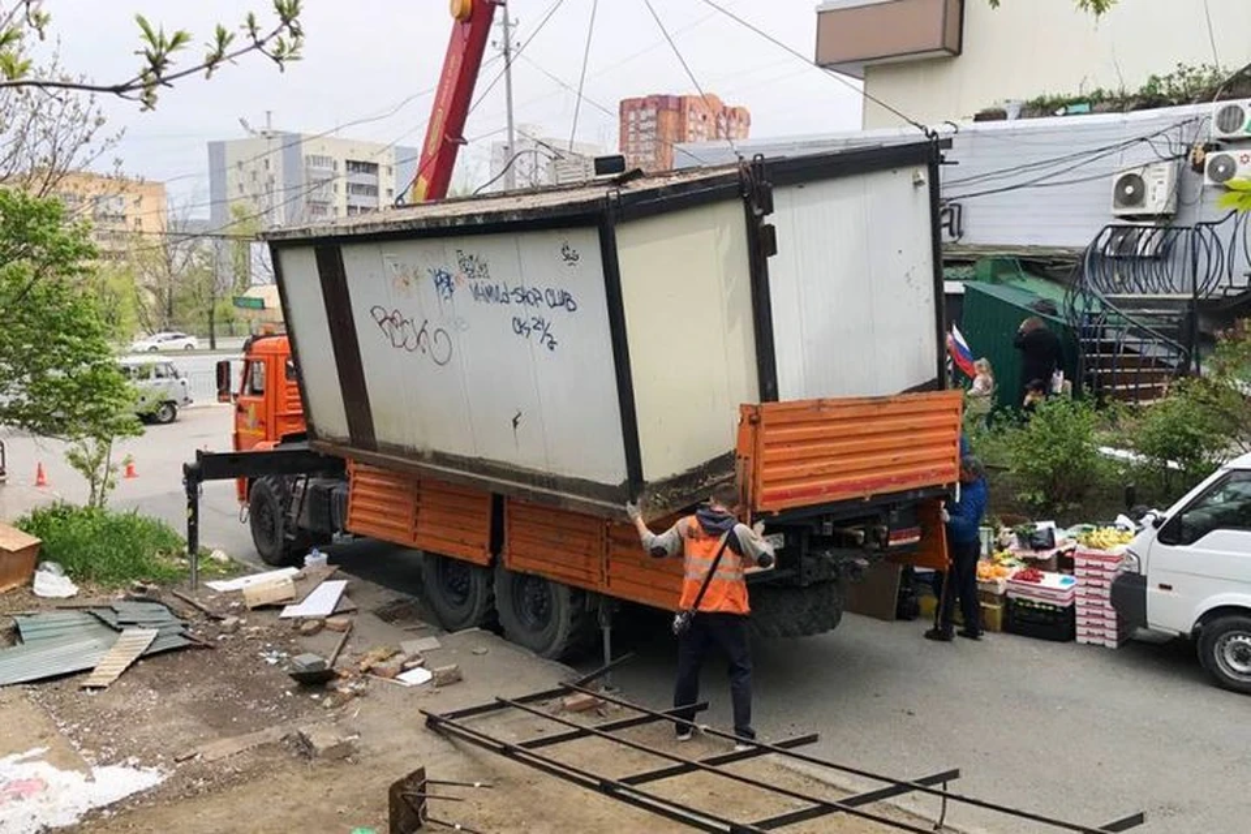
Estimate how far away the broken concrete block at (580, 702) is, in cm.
682.4
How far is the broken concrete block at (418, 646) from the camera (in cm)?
802.3
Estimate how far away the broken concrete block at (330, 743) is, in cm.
608.6
